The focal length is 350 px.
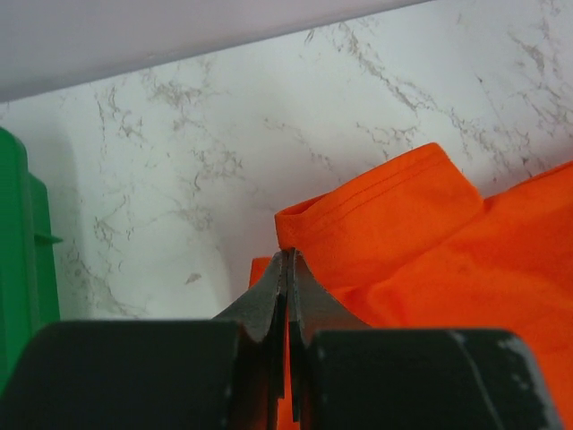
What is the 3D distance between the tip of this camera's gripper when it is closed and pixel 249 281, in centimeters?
10.9

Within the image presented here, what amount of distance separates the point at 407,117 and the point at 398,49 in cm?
6.8

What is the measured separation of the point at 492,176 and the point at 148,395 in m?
0.328

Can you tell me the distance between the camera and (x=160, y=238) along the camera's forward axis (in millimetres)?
251

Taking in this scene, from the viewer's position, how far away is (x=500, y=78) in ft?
1.057

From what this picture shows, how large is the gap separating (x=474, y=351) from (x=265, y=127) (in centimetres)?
26.5

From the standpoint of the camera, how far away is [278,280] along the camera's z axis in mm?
109

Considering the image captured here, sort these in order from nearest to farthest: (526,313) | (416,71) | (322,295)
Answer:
(322,295) < (526,313) < (416,71)

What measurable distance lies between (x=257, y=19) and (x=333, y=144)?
119 mm

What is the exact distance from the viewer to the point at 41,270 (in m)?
0.215

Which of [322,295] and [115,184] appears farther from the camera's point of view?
[115,184]

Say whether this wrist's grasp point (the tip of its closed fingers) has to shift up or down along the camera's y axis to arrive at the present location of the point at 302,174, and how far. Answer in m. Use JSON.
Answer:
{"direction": "up", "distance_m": 0.052}

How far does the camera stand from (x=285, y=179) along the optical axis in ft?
0.895

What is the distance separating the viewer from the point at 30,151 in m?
0.253

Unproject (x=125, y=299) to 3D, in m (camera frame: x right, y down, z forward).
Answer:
(-0.114, 0.057, 0.239)

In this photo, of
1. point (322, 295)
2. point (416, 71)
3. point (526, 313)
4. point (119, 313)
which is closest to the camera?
point (322, 295)

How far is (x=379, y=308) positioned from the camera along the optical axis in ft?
0.870

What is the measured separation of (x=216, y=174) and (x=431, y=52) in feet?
0.739

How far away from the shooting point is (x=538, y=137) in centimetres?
31.3

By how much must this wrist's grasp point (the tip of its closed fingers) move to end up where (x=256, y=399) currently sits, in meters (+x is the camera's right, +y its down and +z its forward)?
(-0.004, 0.009, -0.096)

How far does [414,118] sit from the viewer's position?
30.0 cm

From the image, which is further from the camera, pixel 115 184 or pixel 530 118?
pixel 530 118

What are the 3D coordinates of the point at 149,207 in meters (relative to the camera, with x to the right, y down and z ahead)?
(-0.104, -0.007, 0.255)

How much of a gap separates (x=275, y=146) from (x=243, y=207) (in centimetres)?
5.5

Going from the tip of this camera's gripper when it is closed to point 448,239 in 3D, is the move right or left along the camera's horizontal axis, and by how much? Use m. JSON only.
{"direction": "right", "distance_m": 0.130}

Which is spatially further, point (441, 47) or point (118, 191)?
point (441, 47)

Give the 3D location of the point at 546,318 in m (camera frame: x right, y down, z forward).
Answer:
(0.208, 0.083, 0.283)
